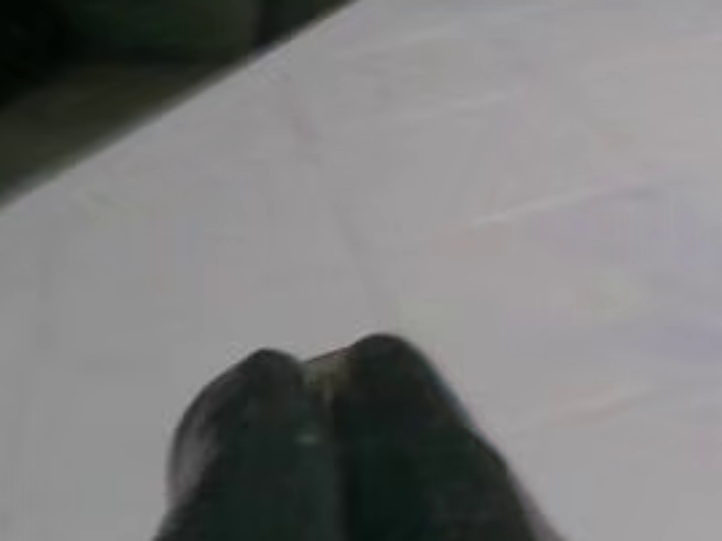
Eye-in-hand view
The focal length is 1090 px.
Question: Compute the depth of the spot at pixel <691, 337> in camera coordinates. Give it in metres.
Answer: 0.302

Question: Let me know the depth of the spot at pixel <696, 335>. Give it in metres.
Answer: 0.303

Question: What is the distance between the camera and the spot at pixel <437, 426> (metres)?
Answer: 0.077

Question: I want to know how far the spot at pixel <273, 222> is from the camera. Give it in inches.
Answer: 15.7

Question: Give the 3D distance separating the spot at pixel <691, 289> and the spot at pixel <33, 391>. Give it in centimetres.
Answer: 19.2

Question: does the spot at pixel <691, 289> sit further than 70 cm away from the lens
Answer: Nope.

